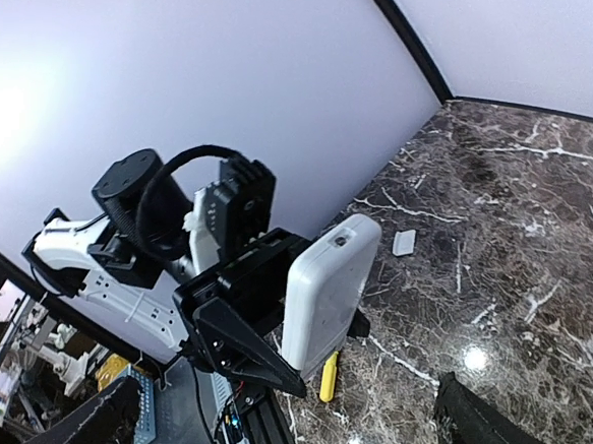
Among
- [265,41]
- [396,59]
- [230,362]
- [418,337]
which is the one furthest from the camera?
[396,59]

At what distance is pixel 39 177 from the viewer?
22.13 inches

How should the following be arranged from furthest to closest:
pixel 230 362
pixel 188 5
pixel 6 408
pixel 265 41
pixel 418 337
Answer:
1. pixel 6 408
2. pixel 265 41
3. pixel 188 5
4. pixel 418 337
5. pixel 230 362

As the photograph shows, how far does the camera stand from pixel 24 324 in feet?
2.351

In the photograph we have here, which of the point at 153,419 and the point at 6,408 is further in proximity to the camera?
the point at 6,408

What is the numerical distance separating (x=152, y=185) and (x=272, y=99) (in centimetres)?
50.3

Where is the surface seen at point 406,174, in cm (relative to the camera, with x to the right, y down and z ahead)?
(22.7, -9.9, 69.2)

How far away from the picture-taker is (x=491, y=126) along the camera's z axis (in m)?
0.597

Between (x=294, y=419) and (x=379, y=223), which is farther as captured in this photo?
(x=379, y=223)

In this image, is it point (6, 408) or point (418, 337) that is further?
point (6, 408)

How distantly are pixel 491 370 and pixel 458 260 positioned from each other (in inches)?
7.04

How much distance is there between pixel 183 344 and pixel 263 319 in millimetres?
348

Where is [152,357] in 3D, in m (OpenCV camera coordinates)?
(-0.364, 0.342, 0.785)

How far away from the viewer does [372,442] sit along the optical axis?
0.373m

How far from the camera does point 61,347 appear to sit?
1.063 metres

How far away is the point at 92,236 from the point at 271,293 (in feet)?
0.774

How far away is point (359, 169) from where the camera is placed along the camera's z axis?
2.629 feet

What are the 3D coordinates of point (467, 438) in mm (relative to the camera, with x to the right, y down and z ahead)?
(46, 58, 73)

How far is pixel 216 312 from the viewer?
0.200 metres

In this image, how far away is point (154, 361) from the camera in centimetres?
78.6

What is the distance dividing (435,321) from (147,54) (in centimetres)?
66.5

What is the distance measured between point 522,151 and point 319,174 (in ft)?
1.405

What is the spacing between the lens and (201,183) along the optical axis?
686 mm
